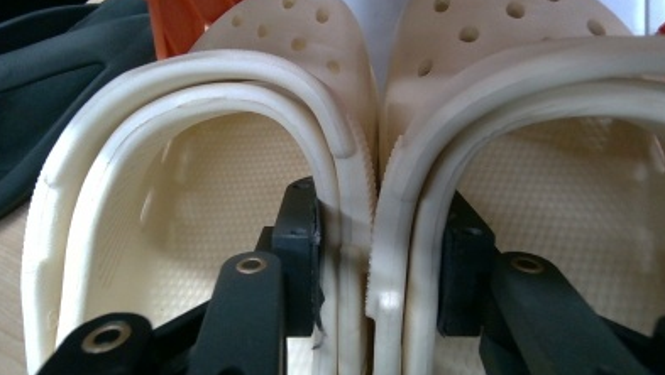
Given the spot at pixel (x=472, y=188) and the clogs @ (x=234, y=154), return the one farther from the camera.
the clogs @ (x=234, y=154)
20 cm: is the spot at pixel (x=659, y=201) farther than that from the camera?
no
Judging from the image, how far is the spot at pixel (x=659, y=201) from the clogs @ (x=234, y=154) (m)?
They're about 0.159 m apart.
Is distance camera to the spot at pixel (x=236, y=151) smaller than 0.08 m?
no
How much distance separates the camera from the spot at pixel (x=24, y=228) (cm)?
The depth is 24.2 cm.
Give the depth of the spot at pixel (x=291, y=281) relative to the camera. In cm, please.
Looks like 7.8 cm.
